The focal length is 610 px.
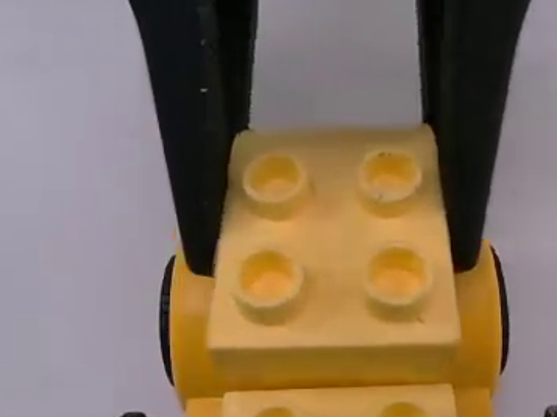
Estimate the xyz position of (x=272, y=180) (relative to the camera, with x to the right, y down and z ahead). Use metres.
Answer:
(-0.001, -0.004, 0.093)

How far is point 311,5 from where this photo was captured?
0.206 m

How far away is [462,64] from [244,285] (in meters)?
0.041

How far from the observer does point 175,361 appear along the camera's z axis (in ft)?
0.318

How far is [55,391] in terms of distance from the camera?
131mm

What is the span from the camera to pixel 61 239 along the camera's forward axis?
155 mm

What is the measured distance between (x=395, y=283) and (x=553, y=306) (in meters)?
0.067

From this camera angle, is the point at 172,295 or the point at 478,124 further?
the point at 172,295

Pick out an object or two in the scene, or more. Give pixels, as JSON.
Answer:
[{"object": "black wheels", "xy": [504, 310]}]

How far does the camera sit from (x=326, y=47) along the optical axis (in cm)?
19.1

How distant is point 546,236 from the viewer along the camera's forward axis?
0.141 m

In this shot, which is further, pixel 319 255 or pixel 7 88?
pixel 7 88

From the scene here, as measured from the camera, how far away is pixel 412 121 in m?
0.169

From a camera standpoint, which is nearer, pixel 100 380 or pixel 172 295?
pixel 172 295

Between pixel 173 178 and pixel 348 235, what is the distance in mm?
25

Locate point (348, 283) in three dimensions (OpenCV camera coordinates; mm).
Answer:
(10, 10, 83)

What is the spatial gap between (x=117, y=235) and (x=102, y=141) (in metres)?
0.034

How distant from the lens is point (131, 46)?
20.0 cm
